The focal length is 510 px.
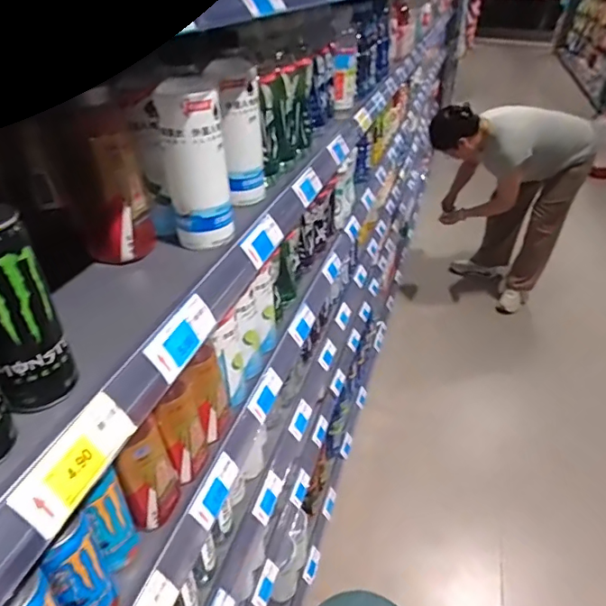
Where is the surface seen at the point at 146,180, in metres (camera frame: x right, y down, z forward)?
(-0.182, -0.142, 0.590)

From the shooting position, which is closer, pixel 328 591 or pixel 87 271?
pixel 87 271

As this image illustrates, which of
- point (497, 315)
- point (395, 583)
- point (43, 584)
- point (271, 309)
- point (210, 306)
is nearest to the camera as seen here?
point (43, 584)

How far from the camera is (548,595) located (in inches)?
63.94

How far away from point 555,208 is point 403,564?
192.7 centimetres

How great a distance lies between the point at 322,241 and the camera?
1.152 m

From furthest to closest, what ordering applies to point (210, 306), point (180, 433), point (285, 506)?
point (285, 506) → point (180, 433) → point (210, 306)

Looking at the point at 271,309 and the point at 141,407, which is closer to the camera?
the point at 141,407

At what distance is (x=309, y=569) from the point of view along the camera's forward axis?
1.413 metres

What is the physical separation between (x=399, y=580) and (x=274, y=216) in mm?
1221

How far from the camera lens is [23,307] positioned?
0.343 m

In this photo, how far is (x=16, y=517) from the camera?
325 mm

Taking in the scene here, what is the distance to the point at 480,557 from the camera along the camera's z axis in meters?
1.498

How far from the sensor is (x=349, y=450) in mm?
1757

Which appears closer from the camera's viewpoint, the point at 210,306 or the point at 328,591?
the point at 210,306

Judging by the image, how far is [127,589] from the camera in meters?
0.561

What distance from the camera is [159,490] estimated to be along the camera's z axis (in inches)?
22.65

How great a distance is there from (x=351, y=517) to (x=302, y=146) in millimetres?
1152

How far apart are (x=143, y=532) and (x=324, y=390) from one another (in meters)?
0.961

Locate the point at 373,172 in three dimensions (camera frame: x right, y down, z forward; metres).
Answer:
(0.234, -0.430, 1.674)

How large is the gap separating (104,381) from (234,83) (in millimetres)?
406

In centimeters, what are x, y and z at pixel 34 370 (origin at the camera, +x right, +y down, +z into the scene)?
(-19.3, 4.8, 36.5)

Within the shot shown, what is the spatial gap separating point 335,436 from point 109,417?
4.382 feet
